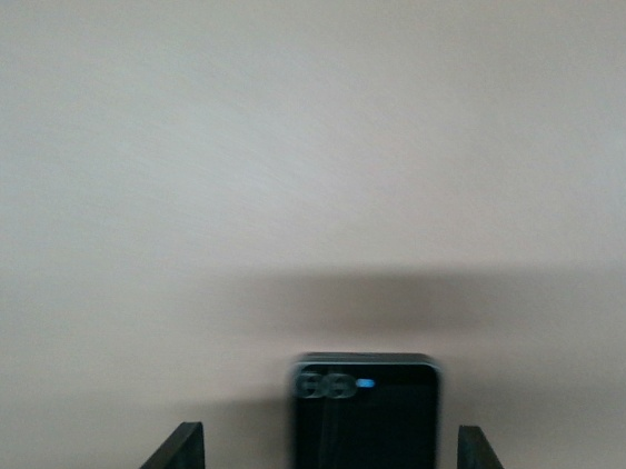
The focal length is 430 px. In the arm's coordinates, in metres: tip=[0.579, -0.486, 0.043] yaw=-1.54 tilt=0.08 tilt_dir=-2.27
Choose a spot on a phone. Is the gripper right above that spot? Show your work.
Phone: pixel (364, 408)
Where the gripper would land: (332, 400)
Offset right in the picture ≈ 0.015 m
Offset up in the picture ≈ -0.004 m
Picture right, in the arm's axes = (cos(yaw), sin(yaw)) = (cos(-1.54), sin(-1.54)) = (0.031, -1.000)
Picture up, in the arm's axes = (-sin(yaw), cos(yaw)) = (1.000, 0.031)
Move = offset right × picture right + offset up × picture up = 0.015 × (0.031, -1.000) + (-0.004) × (1.000, 0.031) = (-0.004, -0.015) m
Target = tip + move = (0.579, -0.486) + (-0.004, -0.015) = (0.575, -0.501) m
Length of the move = √((-0.004)² + (-0.015)²) = 0.016 m
Lined up (within 0.02 m)? 0.016 < 0.02, so yes
